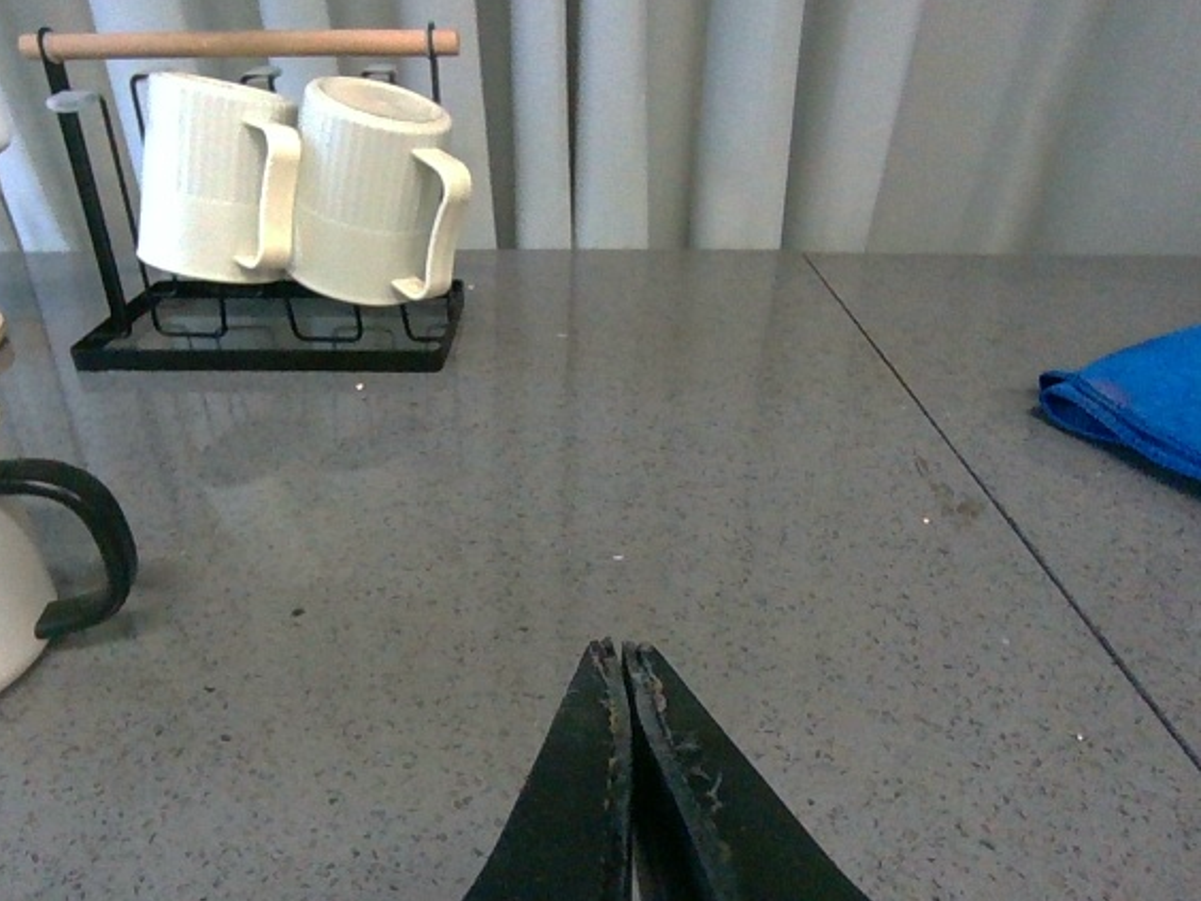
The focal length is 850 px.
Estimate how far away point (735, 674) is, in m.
0.286
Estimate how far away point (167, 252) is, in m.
0.453
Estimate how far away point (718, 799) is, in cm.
7.1
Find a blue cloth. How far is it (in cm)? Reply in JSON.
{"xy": [1138, 397], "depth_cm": 40.4}
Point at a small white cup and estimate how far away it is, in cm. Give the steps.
Pixel: (218, 160)
Edges: (213, 279), (225, 81)
Size in pixels = √((225 - 213)² + (279 - 81)²) = 198 px
Actual size ≈ 10.0 cm
Distance = focal length · actual size / size in pixels = 850 · 10.0 / 198 = 42.9 cm
